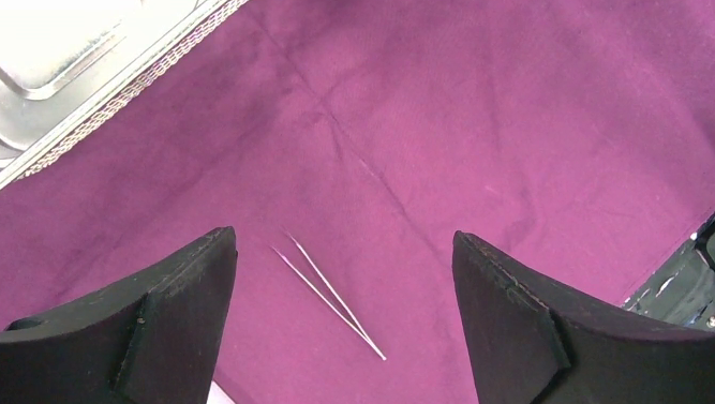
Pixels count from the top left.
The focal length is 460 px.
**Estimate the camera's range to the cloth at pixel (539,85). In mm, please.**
347 mm

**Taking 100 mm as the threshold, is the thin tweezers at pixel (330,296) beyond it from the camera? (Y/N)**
Y

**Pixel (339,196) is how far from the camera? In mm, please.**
318 mm

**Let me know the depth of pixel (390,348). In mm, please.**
340 mm

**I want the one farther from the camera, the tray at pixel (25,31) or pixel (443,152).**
Pixel (443,152)

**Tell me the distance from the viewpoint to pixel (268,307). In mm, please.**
315 mm

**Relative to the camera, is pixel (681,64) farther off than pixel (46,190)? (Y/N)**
Y

